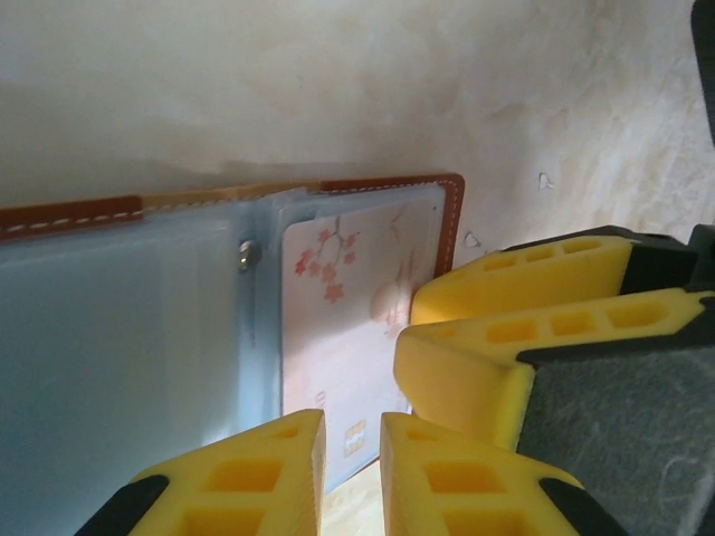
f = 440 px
Please compute the straight-line distance between the spot at 428,85 and the spot at 132,447.
a) 45.3 centimetres
b) 23.1 centimetres
c) 11.7 centimetres
d) 6.0 centimetres
c)
I'd like the distance from the camera to the spot at 132,447.
a) 2.0 centimetres
b) 3.4 centimetres
c) 9.4 centimetres
d) 5.6 centimetres
c)
please estimate depth for the spot at 428,85
a) 12.3 centimetres
b) 22.3 centimetres
a)
